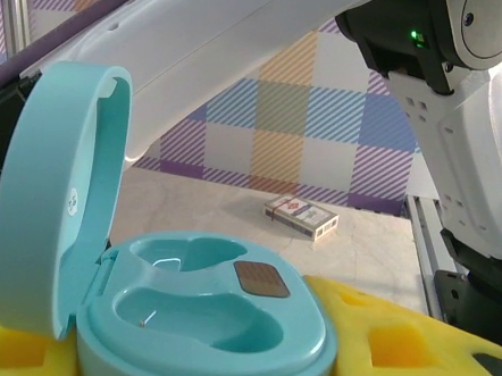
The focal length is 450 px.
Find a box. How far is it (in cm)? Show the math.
Location: (312, 220)
Edges: (271, 200), (330, 230)
Apparent size = sqrt((330 - 271)**2 + (230 - 200)**2) = 66 px
Real size ~ 9.2 cm
Depth = focal length * real size / apparent size = 450 * 9.2 / 66 = 62.7 cm
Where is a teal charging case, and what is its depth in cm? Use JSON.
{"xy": [193, 320], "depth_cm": 7.1}
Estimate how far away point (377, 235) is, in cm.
61.8
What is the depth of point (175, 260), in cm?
9.6
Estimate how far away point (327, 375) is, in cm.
6.1
